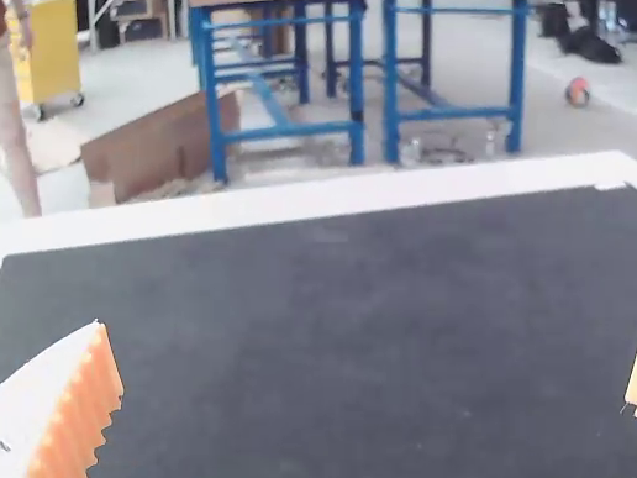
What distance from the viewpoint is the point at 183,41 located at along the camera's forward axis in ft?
25.901

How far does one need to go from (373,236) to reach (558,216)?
0.921 feet

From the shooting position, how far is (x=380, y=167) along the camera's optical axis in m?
3.395

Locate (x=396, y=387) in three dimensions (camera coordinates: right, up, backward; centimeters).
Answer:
(7.1, -13.7, -61.5)

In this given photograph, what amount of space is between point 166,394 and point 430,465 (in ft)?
0.828

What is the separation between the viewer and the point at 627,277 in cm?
77.8

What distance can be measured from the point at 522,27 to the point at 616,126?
1.546 meters

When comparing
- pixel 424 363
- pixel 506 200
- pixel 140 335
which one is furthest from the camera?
pixel 506 200

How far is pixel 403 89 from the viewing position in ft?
14.297

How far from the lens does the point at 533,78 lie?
19.380 ft

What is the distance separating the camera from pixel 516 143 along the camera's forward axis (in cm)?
383.8

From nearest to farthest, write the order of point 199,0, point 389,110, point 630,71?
point 199,0 < point 389,110 < point 630,71

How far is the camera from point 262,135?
339.8cm

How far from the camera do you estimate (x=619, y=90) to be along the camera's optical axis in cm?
558.4

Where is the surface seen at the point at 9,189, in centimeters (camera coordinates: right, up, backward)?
(-186.4, 28.5, -363.4)

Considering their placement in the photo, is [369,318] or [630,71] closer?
[369,318]

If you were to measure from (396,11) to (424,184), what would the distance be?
2.418 metres

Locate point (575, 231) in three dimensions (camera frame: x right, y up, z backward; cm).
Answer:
(35.9, 1.0, -90.3)

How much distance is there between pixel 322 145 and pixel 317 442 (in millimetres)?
3273

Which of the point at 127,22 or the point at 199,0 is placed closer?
the point at 199,0

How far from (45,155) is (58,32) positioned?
4.615 ft

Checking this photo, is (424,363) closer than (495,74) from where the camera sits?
Yes

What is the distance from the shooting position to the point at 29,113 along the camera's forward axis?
5.282m
